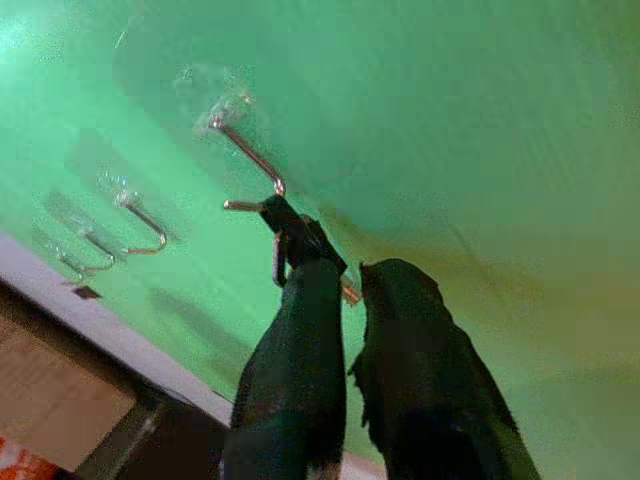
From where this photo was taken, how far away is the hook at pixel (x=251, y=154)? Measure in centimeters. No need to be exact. 11 centimeters
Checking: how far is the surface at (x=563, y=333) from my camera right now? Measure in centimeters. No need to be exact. 10 centimeters
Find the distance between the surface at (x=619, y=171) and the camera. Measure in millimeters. 68 millimeters
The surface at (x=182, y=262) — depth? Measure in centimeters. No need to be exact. 20 centimeters
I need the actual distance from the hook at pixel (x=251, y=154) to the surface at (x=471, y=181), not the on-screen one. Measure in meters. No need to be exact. 0.06 meters
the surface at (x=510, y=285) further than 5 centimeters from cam yes
